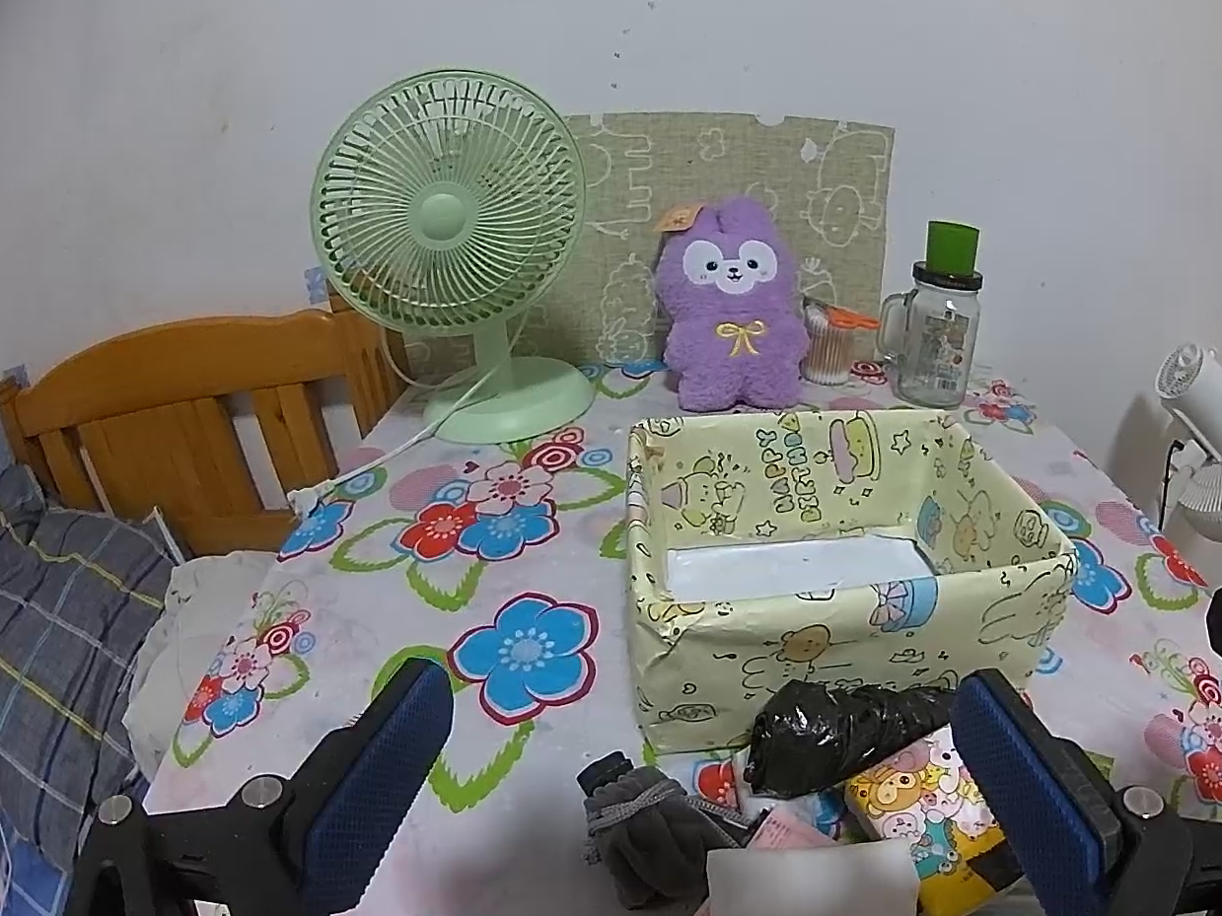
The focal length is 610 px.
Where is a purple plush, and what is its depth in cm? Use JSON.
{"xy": [731, 305], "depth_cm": 54.4}
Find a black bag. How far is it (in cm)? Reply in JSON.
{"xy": [839, 734], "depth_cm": 21.2}
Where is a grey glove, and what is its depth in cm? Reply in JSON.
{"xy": [642, 827], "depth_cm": 20.2}
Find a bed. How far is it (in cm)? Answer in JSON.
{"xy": [207, 440], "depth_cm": 64.4}
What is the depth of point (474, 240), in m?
0.39
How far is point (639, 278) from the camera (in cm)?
63.7
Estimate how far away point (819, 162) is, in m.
0.58
